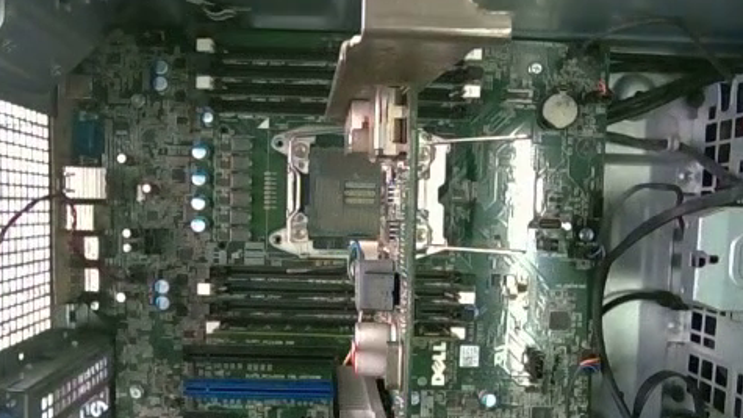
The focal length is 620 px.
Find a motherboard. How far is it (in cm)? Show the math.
Pixel: (240, 215)
Opposite edges: (97, 267), (590, 273)
Apparent span = sqrt((590 - 97)^2 + (273 - 267)^2) = 493 px
Actual span: about 28.8 cm
Distance from the camera = focal length * actual span / apparent span = 620 * 28.8 / 493 = 36.2 cm
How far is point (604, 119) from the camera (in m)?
0.356
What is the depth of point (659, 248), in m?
0.376
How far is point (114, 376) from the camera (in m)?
0.366
